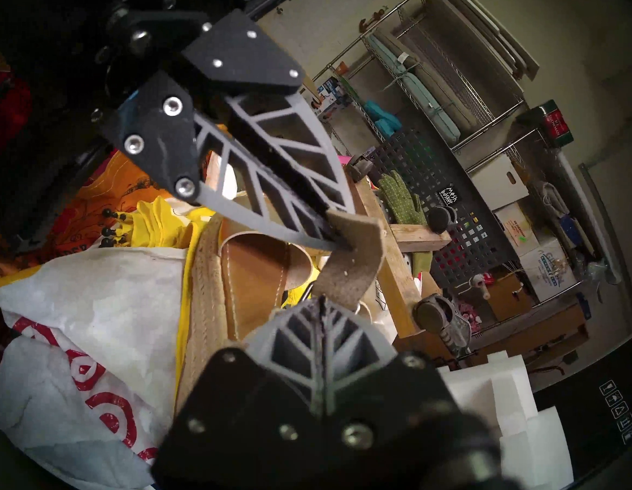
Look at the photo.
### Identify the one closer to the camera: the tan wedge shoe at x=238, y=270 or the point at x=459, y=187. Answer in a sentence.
Measured from the camera, the closer of the tan wedge shoe at x=238, y=270 and the point at x=459, y=187 is the tan wedge shoe at x=238, y=270.

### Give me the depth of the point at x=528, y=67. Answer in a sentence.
Looking through the camera, the point at x=528, y=67 is about 148.8 cm away.

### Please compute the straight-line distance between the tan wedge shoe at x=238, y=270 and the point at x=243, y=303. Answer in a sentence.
The 3D distance between the tan wedge shoe at x=238, y=270 and the point at x=243, y=303 comes to 2.8 cm.

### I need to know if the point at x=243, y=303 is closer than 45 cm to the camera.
yes

